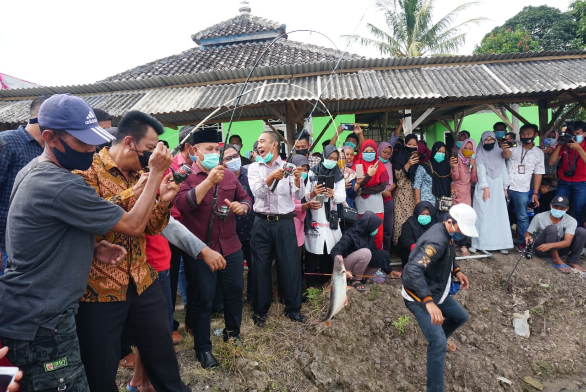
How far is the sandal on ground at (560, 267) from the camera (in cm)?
559.0
